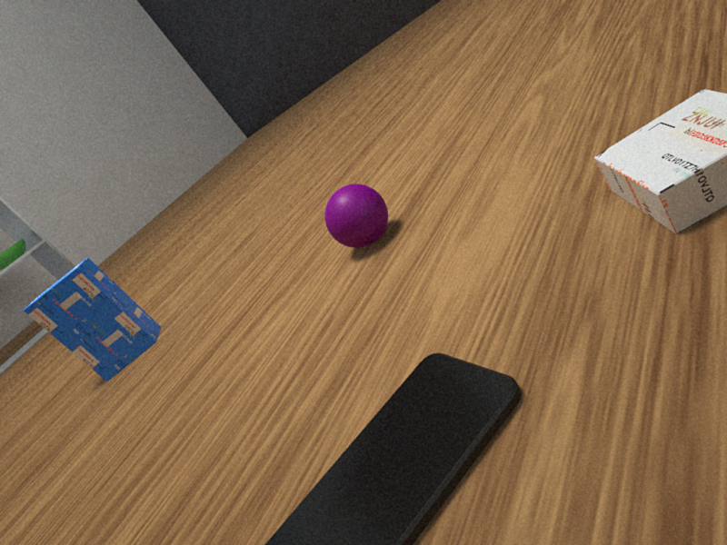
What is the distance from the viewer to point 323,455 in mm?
312

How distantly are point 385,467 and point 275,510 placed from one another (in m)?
0.085

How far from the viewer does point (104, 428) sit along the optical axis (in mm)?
615

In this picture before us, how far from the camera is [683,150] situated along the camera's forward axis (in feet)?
0.910

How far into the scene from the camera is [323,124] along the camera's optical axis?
1.642 meters

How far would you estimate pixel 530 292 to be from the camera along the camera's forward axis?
0.310m

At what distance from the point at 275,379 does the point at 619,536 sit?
304 mm

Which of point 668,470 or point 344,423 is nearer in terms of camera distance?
point 668,470

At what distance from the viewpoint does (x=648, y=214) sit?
29.7 centimetres

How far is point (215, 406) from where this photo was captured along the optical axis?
0.464m

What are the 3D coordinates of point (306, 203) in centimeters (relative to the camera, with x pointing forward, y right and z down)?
(89.5, -10.0, -12.3)

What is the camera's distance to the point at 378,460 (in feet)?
0.870

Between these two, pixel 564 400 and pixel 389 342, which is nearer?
pixel 564 400

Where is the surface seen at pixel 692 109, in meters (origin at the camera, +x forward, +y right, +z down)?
(0.304, 0.197, -0.098)

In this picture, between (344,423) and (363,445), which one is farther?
(344,423)

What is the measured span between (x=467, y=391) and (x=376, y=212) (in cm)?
27.4

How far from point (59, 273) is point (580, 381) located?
2.254m
